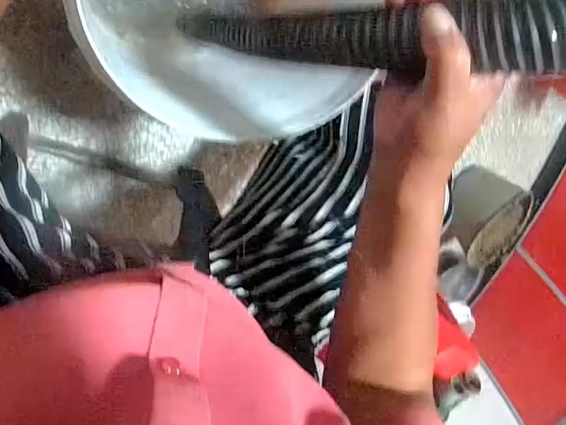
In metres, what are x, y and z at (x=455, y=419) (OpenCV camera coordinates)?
(0.703, 0.739, 1.378)

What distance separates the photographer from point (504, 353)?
1.83 metres

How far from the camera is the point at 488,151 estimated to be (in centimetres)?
117.9

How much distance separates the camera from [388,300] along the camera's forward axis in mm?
277

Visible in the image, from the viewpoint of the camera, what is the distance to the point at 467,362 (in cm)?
74.2

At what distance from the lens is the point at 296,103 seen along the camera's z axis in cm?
40.4

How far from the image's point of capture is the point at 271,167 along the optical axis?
56.0cm

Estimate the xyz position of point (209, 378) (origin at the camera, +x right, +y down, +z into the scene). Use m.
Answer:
(-0.035, 0.086, 0.205)

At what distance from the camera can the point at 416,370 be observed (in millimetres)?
291

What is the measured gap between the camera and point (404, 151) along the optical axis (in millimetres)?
239

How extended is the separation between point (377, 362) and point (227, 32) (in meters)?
0.41

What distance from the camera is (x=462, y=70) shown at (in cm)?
19.1

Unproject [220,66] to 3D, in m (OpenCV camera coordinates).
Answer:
(-0.066, -0.169, 0.469)
